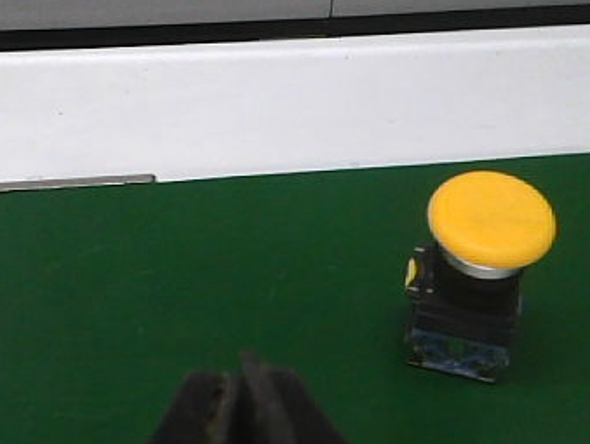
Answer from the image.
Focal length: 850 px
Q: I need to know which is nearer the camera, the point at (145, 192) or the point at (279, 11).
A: The point at (145, 192).
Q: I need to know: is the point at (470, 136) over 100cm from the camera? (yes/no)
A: No.
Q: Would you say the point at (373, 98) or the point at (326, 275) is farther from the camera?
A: The point at (373, 98).
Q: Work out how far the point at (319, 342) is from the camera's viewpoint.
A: 32.5cm.
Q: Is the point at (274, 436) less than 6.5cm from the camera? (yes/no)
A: No.
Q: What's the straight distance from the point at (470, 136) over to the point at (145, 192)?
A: 21.3cm.
